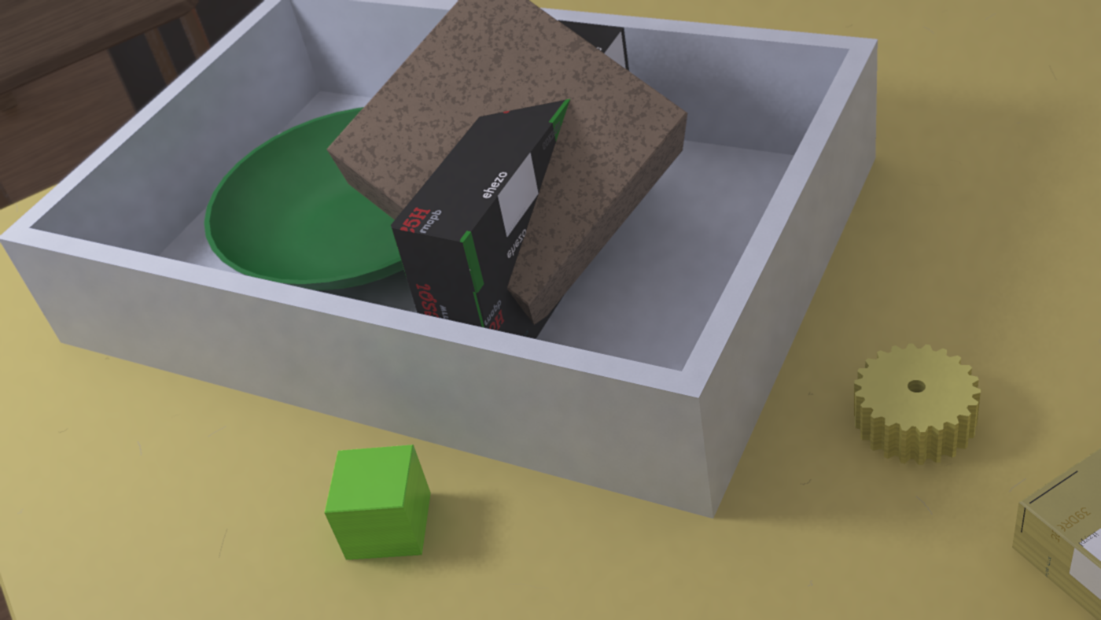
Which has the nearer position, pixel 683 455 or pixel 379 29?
pixel 683 455

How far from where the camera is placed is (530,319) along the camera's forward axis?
0.599 meters

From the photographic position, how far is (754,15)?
0.812 meters

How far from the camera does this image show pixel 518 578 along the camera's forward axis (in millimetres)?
514

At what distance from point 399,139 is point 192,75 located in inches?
7.73

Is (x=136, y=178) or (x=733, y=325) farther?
(x=136, y=178)

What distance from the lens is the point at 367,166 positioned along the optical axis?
0.589m

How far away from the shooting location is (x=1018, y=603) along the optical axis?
46.9cm

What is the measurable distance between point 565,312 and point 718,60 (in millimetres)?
166

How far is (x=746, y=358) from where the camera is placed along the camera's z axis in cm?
52.1

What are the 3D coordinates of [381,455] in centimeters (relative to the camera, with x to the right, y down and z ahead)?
(-7.3, 6.3, 53.1)

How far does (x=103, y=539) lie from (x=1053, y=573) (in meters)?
0.409

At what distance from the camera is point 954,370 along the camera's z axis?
53.1 cm

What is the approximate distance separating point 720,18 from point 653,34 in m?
0.157

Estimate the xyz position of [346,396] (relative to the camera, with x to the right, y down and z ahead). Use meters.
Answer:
(-0.097, 0.041, 0.584)

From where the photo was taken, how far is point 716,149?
70.5 centimetres

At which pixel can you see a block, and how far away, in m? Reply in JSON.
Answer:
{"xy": [378, 502], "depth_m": 0.512}
